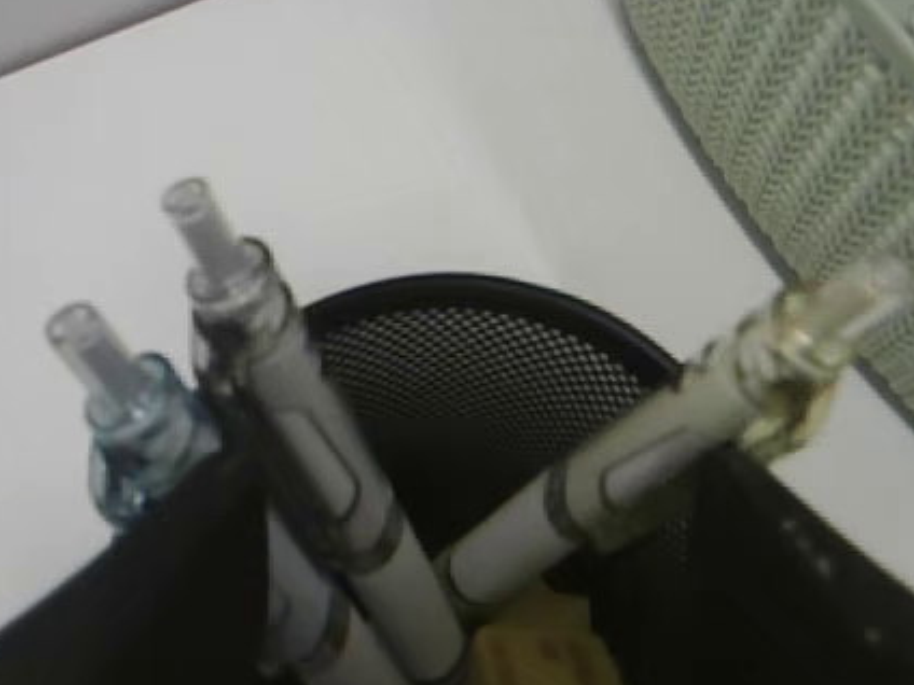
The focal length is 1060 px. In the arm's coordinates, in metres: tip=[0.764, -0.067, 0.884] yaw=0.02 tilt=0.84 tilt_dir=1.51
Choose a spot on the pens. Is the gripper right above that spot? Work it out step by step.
Pens: at (333, 498)
Where the gripper would land: (447, 606)
Gap right in the picture ~ -0.017 m
Gap up in the picture ~ 0.010 m
Picture right, in the arm's axes = (cos(yaw), sin(yaw)) = (cos(0.02), sin(0.02)) = (1.000, 0.020)
Picture up, in the arm's axes = (-sin(yaw), cos(yaw)) = (-0.020, 1.000)
Move = gap right * picture right + gap up * picture up = -0.017 * (1.000, 0.020) + 0.010 * (-0.020, 1.000) = (-0.017, 0.010) m
Goal = tip + move = (0.764, -0.067) + (-0.017, 0.010) = (0.747, -0.057) m
Length of the move = sqrt((-0.017)**2 + 0.010**2) = 0.01972 m
Lined up (within 0.02 m)? 0.01972 < 0.02, so yes
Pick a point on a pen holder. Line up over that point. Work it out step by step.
Pen holder: at (494, 388)
Where the gripper would land: (447, 606)
Gap right in the picture ~ 0.006 m
Gap up in the picture ~ 0.030 m
Picture right, in the arm's axes = (cos(yaw), sin(yaw)) = (cos(0.02), sin(0.02)) = (1.000, 0.020)
Picture up, in the arm's axes = (-sin(yaw), cos(yaw)) = (-0.020, 1.000)
Move = gap right * picture right + gap up * picture up = 0.006 * (1.000, 0.020) + 0.030 * (-0.020, 1.000) = (0.005, 0.030) m
Goal = tip + move = (0.764, -0.067) + (0.005, 0.030) = (0.769, -0.037) m
Length of the move = sqrt(0.005**2 + 0.030**2) = 0.030 m
Lined up before moving (within 0.02 m)? 0.030 >= 0.02, so no
